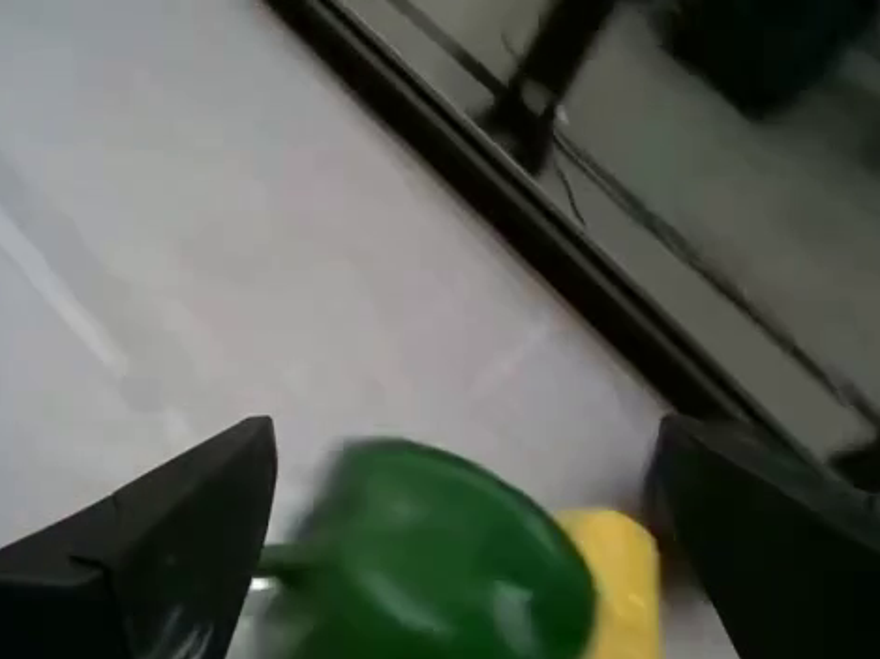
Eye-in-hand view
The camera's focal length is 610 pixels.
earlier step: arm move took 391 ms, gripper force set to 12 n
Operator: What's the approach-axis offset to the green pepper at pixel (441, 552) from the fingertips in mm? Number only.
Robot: 16
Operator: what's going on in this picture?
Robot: a gripper with two dark fingers is over a pale surface, with a shiny green object and a yellow one between the fingers and a dark edge running diagonally past a grey floor.
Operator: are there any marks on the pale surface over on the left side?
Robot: yes, there's a lighter whitish streak running diagonally.
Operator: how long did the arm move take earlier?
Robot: 391 ms
